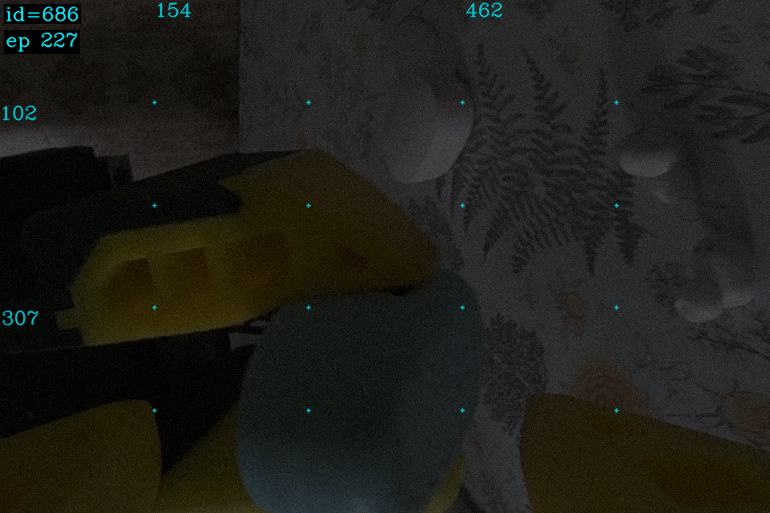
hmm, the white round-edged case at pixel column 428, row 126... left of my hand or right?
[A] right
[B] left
A
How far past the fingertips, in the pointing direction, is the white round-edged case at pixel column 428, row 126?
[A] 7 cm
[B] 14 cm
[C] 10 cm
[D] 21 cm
D
